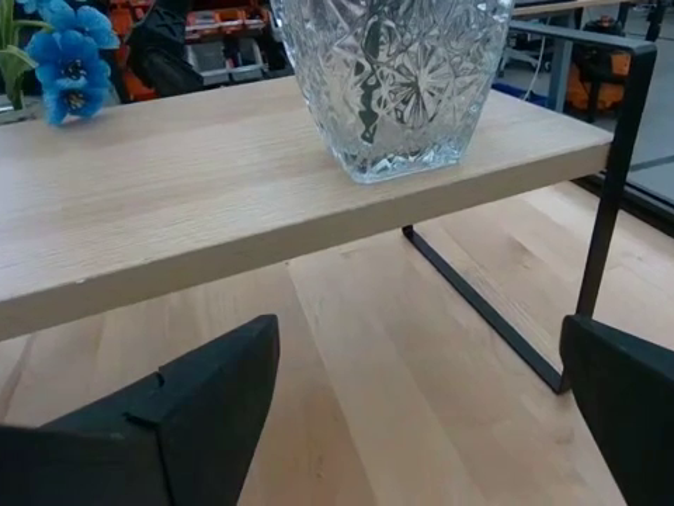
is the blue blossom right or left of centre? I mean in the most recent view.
Left.
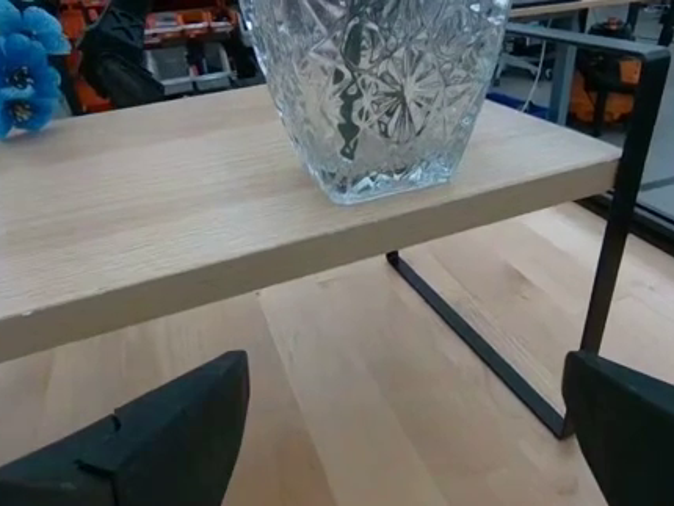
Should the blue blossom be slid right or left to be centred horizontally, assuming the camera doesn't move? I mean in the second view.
Right.
